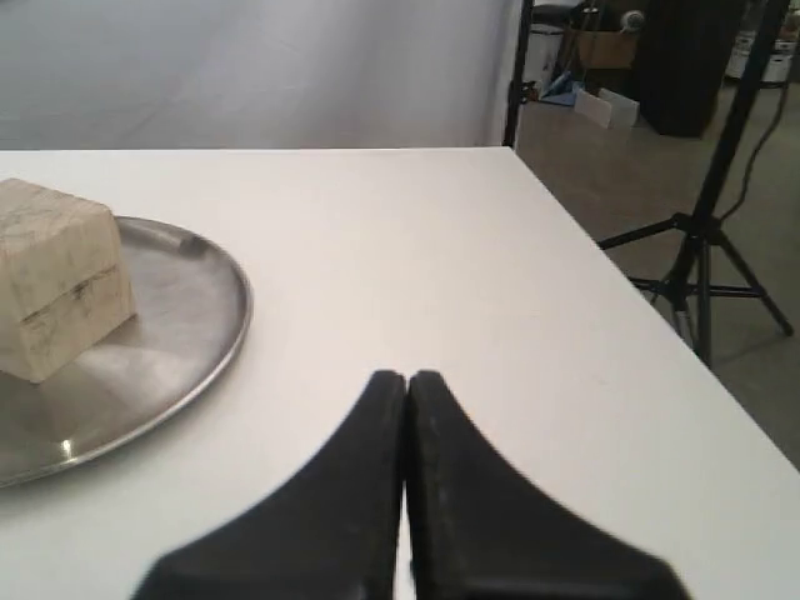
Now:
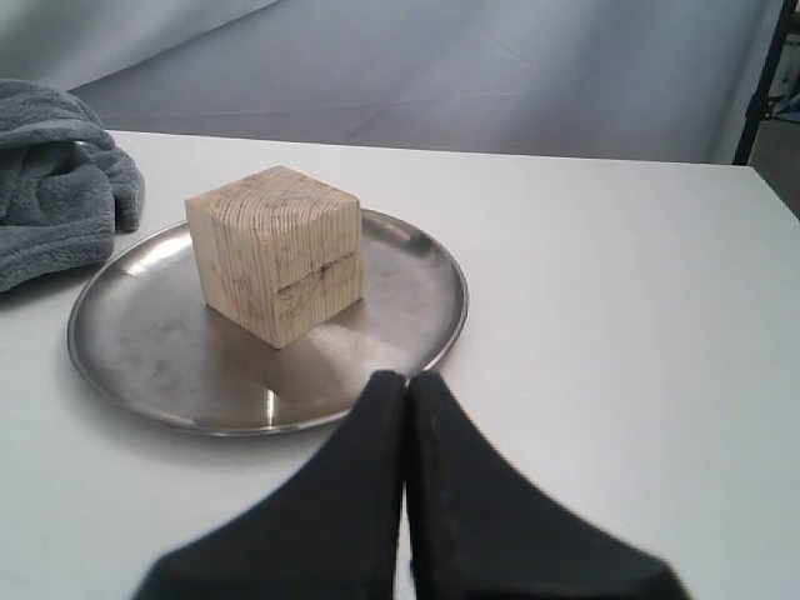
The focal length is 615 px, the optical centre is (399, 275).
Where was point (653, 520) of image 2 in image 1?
hidden
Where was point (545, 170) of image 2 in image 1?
[327, 162]
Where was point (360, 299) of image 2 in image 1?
[133, 315]
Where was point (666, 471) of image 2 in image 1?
hidden
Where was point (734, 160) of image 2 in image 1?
[503, 142]
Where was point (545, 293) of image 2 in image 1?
[332, 282]
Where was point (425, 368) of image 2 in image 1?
[209, 377]
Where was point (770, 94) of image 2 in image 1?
[524, 80]
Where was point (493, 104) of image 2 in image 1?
[277, 99]
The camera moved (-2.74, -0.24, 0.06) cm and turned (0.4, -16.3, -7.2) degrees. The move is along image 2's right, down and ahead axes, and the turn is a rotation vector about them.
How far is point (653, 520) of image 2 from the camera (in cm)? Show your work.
Same point in image 1: hidden, so can't triangulate
Depth by eye: about 30.2 cm
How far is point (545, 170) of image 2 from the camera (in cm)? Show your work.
Same point in image 1: (327, 162)
Lens distortion: small
With the camera's turn undone = (327, 162) rotated by (-0.4, 16.3, 7.2) degrees = (518, 168)
Shift in x = 518 - 545 = -27 px
Pixels from centre = 518 - 399 = 119 px
Depth = (focal length * move right - pixels from centre * move ahead) / shift = (615 * (-2.74) - 119 * 0.06) / (-27) = (-1685.1 - 7.14) / (-27) = -1692.24 / (-27) = 62.7 cm
